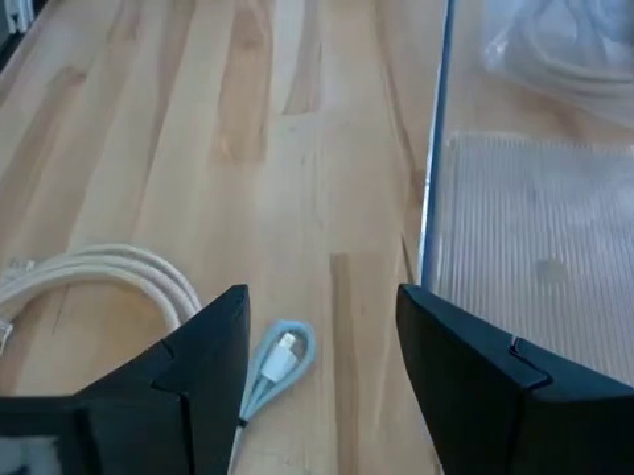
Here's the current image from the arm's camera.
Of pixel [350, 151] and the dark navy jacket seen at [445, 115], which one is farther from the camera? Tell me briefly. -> This photo doesn't show any dark navy jacket.
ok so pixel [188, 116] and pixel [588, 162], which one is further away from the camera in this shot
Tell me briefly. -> Pixel [188, 116] is deeper.
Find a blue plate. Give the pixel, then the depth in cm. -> I don't see a blue plate.
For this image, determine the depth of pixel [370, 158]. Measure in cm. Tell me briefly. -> Around 29.6cm.
